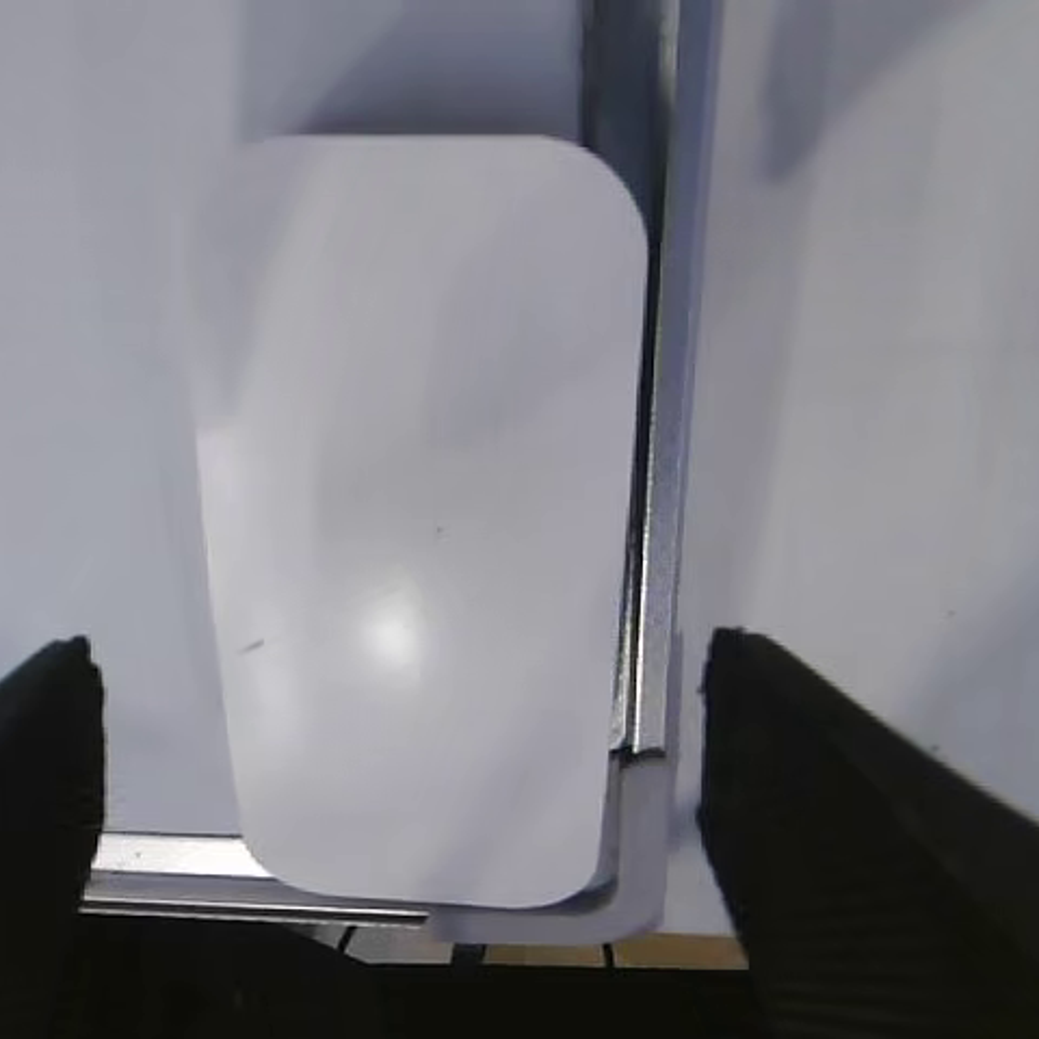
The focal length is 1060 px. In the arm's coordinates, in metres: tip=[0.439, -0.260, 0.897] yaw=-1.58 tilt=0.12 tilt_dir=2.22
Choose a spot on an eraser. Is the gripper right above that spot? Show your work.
Eraser: at (416, 507)
Spot straight below the gripper: (418, 517)
Offset right in the image ≈ -0.001 m
Offset up in the image ≈ 0.001 m
Image right, in the arm's axes = (cos(yaw), sin(yaw)) = (cos(-1.58), sin(-1.58)) = (-0.009, -1.000)
Image up, in the arm's axes = (-sin(yaw), cos(yaw)) = (1.000, -0.009)
Move = offset right × image right + offset up × image up = -0.001 × (-0.009, -1.000) + 0.001 × (1.000, -0.009) = (0.001, 0.001) m
Target = tip + move = (0.439, -0.260) + (0.001, 0.001) = (0.440, -0.259) m
Distance to move = √(0.001² + 0.001²) = 0.001 m
Lined up (within 0.02 m)? 0.001 < 0.02, so yes
